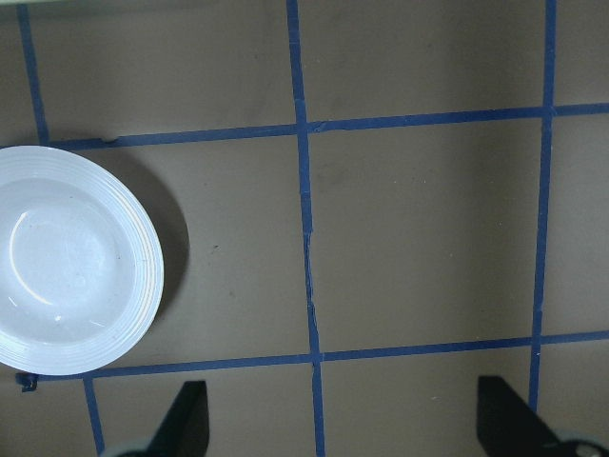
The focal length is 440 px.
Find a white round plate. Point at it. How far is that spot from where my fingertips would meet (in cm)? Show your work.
Where the fingertips would meet: at (340, 390), depth ≈ 16.0 cm
White round plate: at (81, 257), depth ≈ 43.2 cm
Forward = object depth − fingertip depth = 43.2 − 16.0 = 27.2 cm
Right of the fingertips ≈ -23.6 cm
Down from the fingertips ≈ -2.8 cm
Straight-line distance = √(forward² + right² + down²) = √(27.2² + (-23.6)² + (-2.8)²) = 36.1 cm
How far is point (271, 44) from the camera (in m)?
0.404
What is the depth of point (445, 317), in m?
0.464
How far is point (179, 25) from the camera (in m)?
0.399
